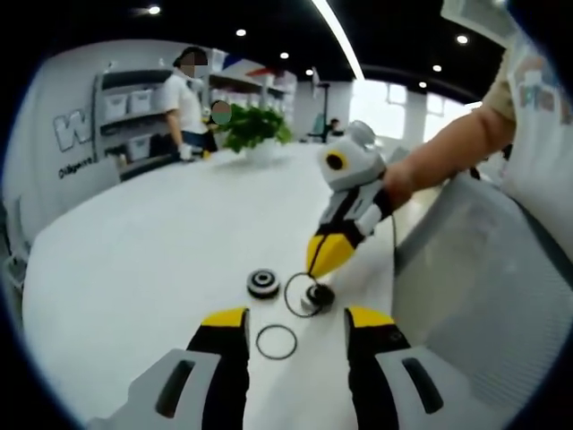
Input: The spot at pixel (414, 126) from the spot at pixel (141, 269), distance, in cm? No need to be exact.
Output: 545
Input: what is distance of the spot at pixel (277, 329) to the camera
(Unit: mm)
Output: 190
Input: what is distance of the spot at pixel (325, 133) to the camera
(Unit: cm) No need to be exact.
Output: 200
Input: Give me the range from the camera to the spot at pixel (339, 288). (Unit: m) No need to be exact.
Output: 0.25
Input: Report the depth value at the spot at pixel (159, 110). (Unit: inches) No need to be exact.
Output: 55
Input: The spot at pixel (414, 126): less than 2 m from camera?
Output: no
